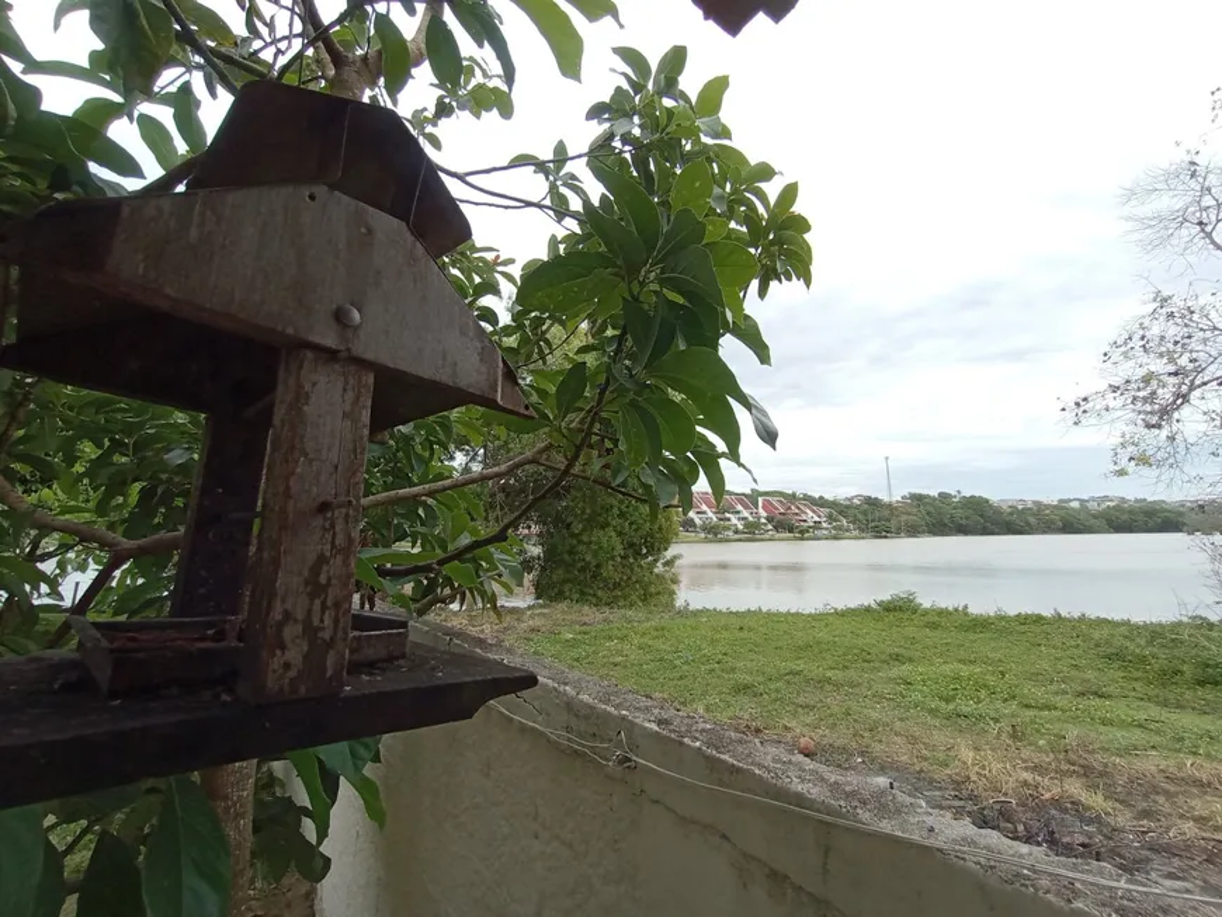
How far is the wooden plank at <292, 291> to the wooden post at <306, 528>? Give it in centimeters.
Approximately 17.3 centimeters.

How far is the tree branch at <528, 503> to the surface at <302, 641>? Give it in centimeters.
Approximately 49.4 centimeters.

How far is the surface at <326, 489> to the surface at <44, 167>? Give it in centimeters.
Approximately 40.6 centimeters.

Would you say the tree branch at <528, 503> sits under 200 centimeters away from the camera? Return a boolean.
True

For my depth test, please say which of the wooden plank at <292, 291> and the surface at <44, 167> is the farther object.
It's the surface at <44, 167>.

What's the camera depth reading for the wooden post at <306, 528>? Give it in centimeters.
It's about 57.4 centimeters away.

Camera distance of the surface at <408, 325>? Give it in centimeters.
Depth: 64.0 centimeters.

